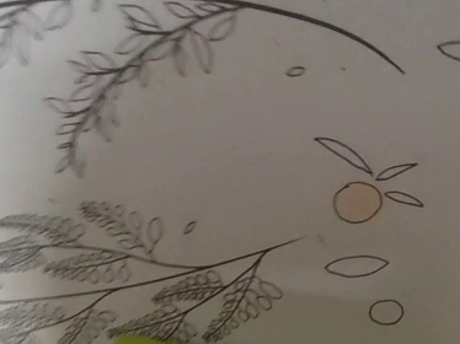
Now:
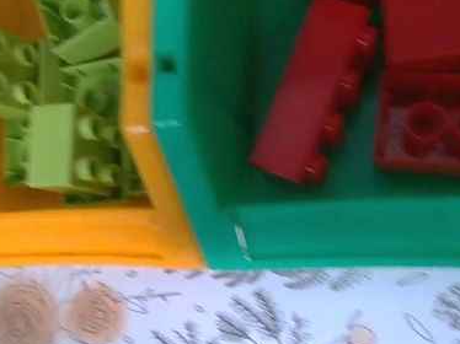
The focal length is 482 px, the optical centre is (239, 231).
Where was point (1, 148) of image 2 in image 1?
out of view
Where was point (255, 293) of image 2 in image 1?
out of view
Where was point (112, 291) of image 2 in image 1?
out of view
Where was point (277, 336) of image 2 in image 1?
out of view
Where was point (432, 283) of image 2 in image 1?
out of view
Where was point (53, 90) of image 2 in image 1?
out of view
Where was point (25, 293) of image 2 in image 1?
out of view
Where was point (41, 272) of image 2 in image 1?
out of view
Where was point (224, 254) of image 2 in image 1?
out of view
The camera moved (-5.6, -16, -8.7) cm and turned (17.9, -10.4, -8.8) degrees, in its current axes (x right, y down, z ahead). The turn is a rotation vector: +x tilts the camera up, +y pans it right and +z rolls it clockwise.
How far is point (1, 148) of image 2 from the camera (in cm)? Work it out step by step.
In image 1: out of view, so can't triangulate
Depth ≈ 22.0 cm
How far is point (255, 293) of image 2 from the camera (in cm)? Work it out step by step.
In image 1: out of view, so can't triangulate
Depth ≈ 20.2 cm
